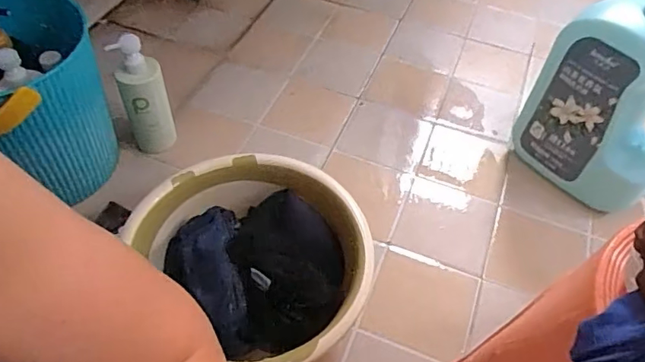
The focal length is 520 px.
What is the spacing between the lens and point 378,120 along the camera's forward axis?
3.220ft

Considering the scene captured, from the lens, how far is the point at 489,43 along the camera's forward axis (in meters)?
1.183

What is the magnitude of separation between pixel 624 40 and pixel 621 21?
1.36 inches

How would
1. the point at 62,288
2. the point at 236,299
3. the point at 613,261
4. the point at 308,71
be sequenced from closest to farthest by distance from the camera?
the point at 62,288 < the point at 613,261 < the point at 236,299 < the point at 308,71

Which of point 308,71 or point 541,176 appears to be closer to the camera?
point 541,176

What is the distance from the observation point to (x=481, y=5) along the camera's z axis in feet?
4.222

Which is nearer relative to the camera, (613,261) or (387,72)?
(613,261)

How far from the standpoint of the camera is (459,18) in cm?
122.6

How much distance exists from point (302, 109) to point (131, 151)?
12.42 inches

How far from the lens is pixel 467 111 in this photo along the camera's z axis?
1013 millimetres

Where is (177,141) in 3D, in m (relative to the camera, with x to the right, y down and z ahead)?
(-0.264, -0.073, 0.937)

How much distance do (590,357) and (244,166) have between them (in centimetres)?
52.1

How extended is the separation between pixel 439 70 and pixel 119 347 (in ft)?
3.105

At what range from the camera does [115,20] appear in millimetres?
1108

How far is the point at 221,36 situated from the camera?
3.701 ft

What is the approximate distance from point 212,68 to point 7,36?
1.267ft

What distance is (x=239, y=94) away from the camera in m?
1.003

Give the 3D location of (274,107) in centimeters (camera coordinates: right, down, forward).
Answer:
(-9.0, -13.9, 97.8)

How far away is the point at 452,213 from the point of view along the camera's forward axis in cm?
87.2

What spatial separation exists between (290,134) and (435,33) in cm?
46.8

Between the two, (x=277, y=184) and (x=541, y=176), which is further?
(x=541, y=176)

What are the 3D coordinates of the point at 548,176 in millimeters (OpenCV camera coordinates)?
(392, -9, 893)

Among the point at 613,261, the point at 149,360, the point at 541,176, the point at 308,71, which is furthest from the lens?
the point at 308,71
